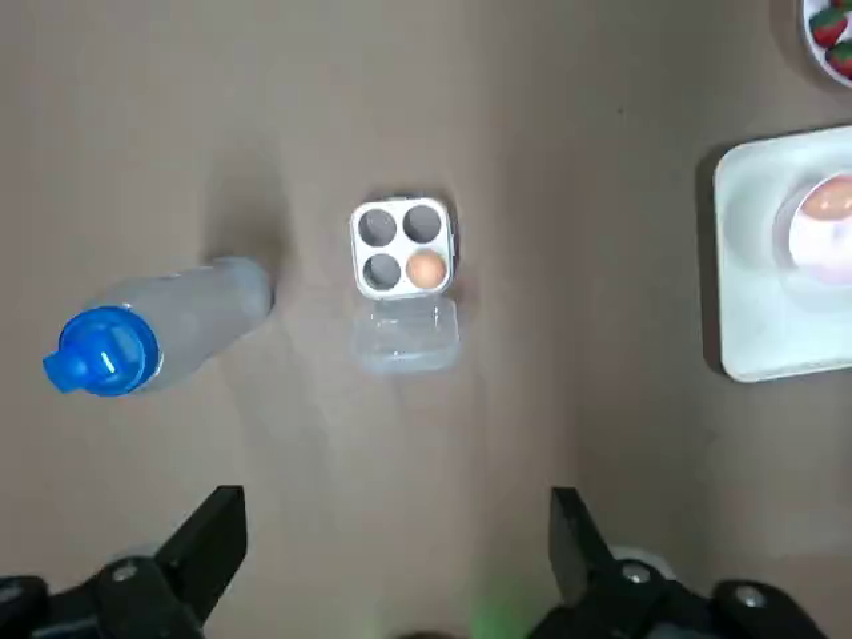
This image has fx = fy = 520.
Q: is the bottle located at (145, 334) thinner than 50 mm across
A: No.
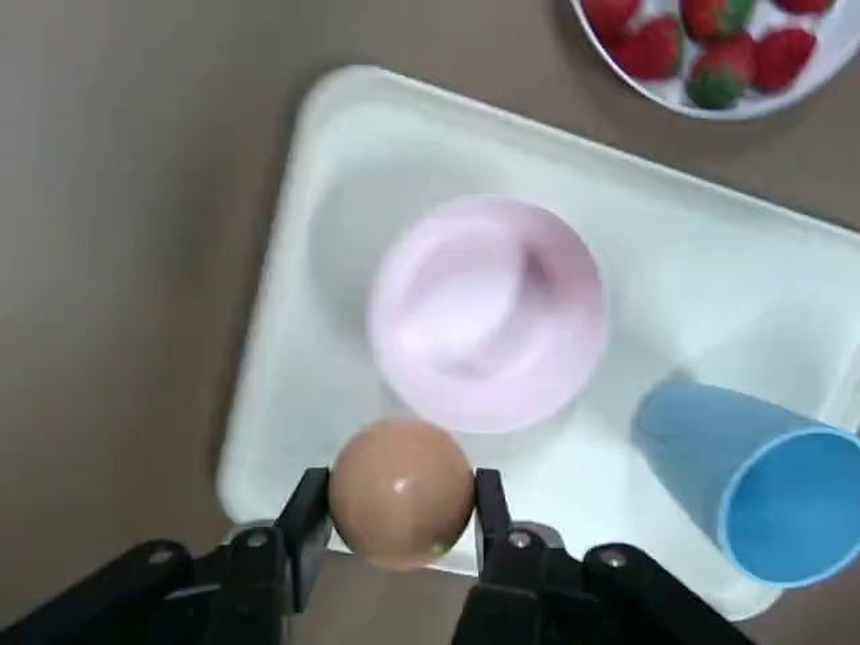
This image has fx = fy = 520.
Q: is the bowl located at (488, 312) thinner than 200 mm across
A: Yes.
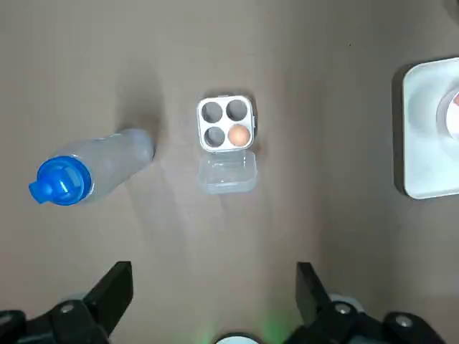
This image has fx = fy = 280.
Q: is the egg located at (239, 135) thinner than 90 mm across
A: Yes.
